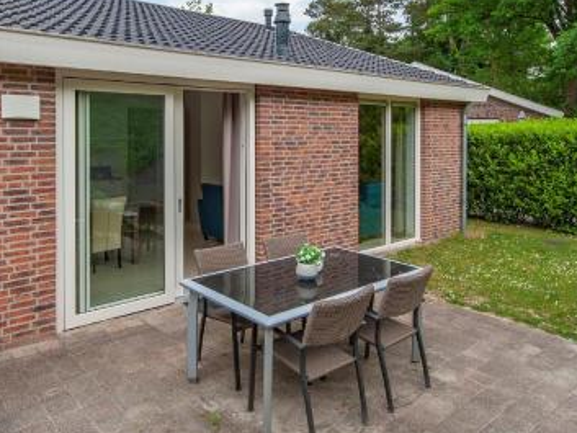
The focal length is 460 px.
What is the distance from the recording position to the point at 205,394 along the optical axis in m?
3.58

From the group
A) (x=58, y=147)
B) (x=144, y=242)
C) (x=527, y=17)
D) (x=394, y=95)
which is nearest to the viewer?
(x=58, y=147)

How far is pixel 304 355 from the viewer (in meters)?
3.15

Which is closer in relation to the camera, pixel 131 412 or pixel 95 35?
pixel 131 412

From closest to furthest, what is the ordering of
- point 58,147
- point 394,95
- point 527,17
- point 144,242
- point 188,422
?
1. point 188,422
2. point 58,147
3. point 144,242
4. point 394,95
5. point 527,17

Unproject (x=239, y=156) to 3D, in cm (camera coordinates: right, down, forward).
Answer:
(-65, -80, 590)

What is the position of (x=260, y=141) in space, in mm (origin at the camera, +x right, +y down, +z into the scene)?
(-370, -983, 5865)

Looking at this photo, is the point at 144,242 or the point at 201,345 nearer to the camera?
the point at 201,345

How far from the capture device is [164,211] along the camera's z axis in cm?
507

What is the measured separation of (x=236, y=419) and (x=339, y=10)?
29491mm

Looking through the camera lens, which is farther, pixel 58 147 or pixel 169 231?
pixel 169 231

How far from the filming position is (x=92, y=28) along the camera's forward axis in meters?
4.58

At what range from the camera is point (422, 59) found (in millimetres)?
26570

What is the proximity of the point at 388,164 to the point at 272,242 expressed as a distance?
3.86 metres

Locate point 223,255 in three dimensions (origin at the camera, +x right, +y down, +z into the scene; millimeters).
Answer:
(-619, 343, 4340)

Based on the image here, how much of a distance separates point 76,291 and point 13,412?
1.44 m

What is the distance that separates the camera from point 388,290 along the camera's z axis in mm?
3364

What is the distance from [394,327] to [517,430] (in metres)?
0.97

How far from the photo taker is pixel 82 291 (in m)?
4.60

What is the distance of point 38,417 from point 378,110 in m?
6.27

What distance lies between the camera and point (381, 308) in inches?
137

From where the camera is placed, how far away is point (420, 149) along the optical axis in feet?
27.5

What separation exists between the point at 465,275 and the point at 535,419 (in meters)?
3.40
